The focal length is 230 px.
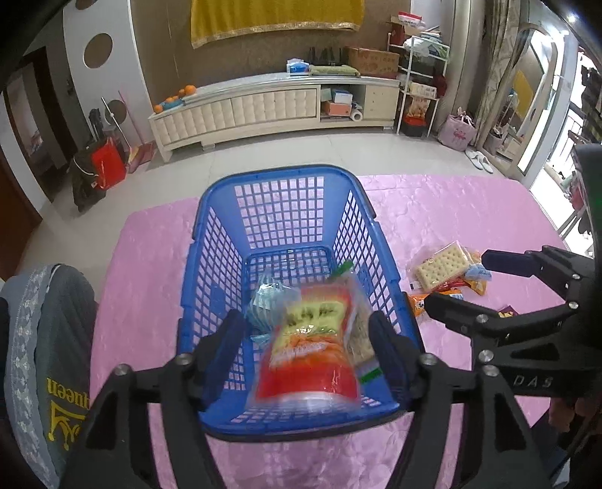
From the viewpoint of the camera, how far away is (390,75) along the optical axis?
1.13 m

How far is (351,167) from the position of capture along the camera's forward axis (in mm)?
1169

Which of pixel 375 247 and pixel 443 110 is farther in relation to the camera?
pixel 443 110

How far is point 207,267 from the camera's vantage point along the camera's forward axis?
0.21 meters

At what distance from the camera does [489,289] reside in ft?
0.94

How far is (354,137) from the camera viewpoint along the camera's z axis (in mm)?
1369

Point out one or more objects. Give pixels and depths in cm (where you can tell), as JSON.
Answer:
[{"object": "blue basket", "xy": [211, 241], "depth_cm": 22.7}, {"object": "blurred red-and-yellow snack pouch", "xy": [312, 346]}]

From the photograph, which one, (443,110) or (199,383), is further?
(443,110)

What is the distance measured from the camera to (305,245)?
13.21 inches

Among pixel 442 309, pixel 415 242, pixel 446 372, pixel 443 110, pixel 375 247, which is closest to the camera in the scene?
pixel 446 372

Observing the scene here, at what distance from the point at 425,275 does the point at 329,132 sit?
1.40 meters

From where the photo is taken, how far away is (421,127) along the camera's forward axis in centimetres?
135.9

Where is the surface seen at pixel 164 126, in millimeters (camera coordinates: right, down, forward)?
(-878, -791, 1098)

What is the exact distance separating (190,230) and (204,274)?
0.692 ft

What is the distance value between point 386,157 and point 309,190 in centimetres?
119.0

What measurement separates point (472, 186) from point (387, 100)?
3.958 ft

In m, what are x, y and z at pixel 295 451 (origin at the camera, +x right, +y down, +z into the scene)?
(-0.009, 0.213, 0.180)

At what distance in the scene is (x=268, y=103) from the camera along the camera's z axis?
3.844 feet
